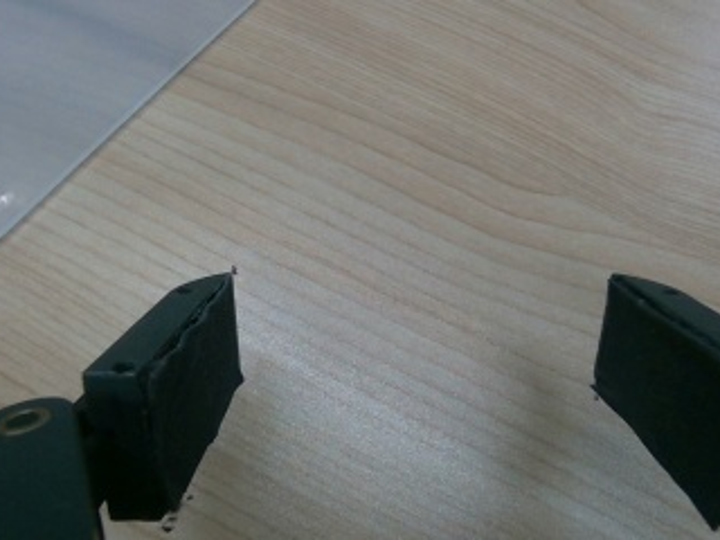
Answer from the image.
the point at (x=133, y=91) further from lens than the point at (x=104, y=262) yes
Quick one: the point at (x=662, y=487) nearer the lens than the point at (x=556, y=174)? yes
Check: the point at (x=376, y=43) nearer than 80 mm to camera? no
Camera distance of the point at (x=151, y=502)? 65 mm
What distance separates the point at (x=30, y=329) from the point at (x=556, y=174)? 141 mm
Guess how far the point at (x=30, y=329) is from the lens. 114 mm
The point at (x=133, y=91) to the point at (x=151, y=502), how far? 124 mm
I need the actual distance from the point at (x=376, y=43) to the point at (x=662, y=487), not the on-screen one. 148 mm
